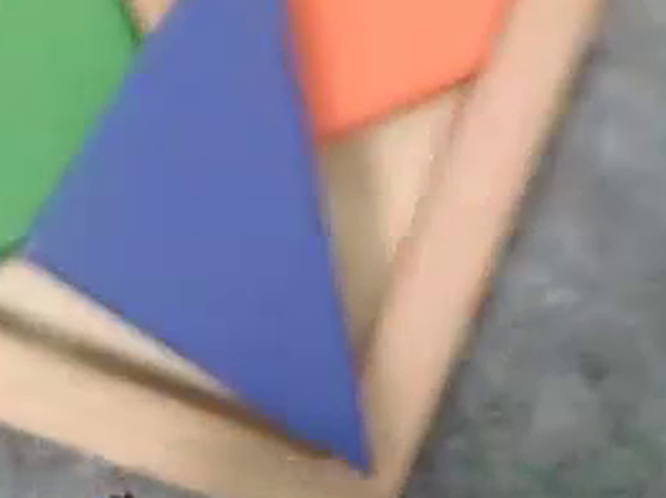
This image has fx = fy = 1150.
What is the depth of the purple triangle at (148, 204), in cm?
13.1
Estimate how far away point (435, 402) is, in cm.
14.4
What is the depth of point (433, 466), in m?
0.154
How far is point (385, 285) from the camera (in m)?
0.147
